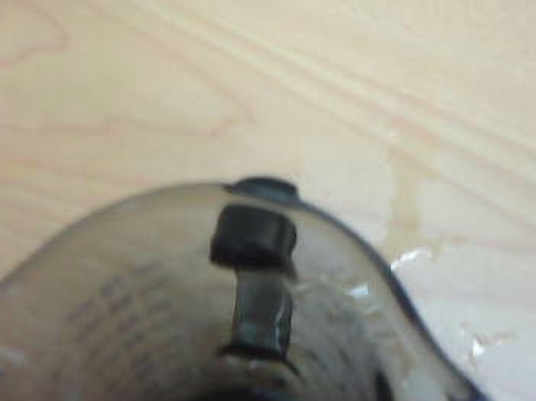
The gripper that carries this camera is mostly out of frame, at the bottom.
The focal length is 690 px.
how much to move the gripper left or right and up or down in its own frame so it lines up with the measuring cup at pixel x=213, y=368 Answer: left: 0.002 metres; down: 0.032 metres
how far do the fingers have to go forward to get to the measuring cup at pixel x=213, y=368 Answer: 0.030 metres
